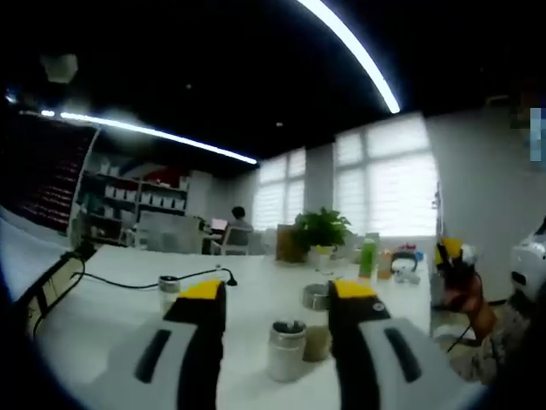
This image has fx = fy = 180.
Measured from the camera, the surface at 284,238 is 4.1 feet away.
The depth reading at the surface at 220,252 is 8.7 feet.
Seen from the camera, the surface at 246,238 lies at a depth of 8.7 feet.
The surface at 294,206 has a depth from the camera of 12.0 feet.
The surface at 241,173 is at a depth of 18.6 feet.
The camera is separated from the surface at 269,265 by 3.4 feet.
